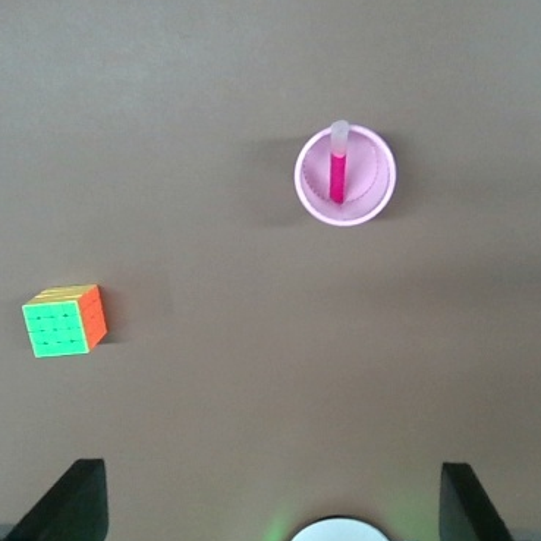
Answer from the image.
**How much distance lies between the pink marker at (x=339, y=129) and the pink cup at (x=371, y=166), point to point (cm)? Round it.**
roughly 10 cm

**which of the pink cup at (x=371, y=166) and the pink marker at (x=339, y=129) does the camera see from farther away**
the pink cup

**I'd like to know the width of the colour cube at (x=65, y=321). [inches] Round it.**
roughly 3 in

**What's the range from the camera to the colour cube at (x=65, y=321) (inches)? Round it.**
roughly 23 in

